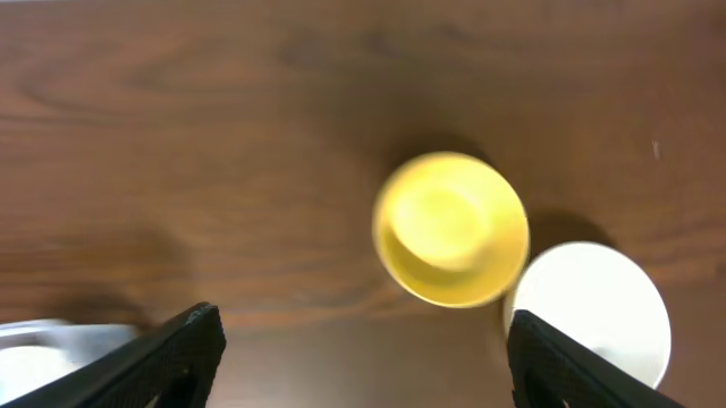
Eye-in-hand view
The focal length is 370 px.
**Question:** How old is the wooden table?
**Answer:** Can't tell from the photo.

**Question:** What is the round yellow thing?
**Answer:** A bowl or cup.

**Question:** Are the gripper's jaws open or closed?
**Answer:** The gripper's jaws are open.

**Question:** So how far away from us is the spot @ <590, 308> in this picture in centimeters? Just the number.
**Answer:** 31.6

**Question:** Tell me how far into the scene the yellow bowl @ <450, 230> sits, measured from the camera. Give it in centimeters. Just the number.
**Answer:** 33.0

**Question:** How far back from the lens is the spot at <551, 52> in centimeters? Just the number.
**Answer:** 37.5

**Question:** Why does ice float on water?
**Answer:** Ice floats because it is less dense than liquid water.

